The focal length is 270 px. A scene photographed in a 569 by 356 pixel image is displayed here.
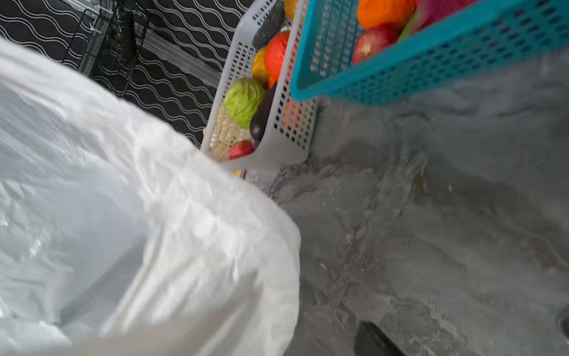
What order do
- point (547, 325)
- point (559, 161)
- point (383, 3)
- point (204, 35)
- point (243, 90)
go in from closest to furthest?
point (547, 325), point (559, 161), point (383, 3), point (243, 90), point (204, 35)

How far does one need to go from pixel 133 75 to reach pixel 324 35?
642 mm

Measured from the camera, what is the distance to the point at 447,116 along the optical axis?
0.294 metres

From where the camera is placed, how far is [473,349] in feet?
0.721

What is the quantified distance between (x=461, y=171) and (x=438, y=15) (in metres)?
0.125

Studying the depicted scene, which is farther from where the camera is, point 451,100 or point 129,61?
point 129,61

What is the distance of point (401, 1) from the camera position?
0.333 meters

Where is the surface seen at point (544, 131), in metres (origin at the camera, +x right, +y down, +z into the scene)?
(0.191, -0.032, 0.234)

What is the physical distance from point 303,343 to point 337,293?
76 mm

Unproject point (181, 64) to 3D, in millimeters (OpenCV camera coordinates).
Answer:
(-334, -340, 837)

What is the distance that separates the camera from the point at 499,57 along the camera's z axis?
0.254 m

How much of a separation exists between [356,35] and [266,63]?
0.488 ft

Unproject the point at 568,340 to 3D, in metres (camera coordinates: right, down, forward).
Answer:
(0.170, 0.093, 0.190)

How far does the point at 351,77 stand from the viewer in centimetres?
25.9

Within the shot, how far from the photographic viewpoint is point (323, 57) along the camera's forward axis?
35.7 centimetres

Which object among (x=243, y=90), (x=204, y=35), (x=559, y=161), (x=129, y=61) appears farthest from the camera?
(x=204, y=35)

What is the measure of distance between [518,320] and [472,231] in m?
0.063

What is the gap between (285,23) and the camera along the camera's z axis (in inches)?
22.26

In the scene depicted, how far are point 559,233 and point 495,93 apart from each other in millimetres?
119

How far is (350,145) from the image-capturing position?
1.250 feet

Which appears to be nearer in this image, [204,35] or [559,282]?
[559,282]

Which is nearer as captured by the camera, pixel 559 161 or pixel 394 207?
pixel 559 161

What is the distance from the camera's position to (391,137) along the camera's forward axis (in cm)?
33.5
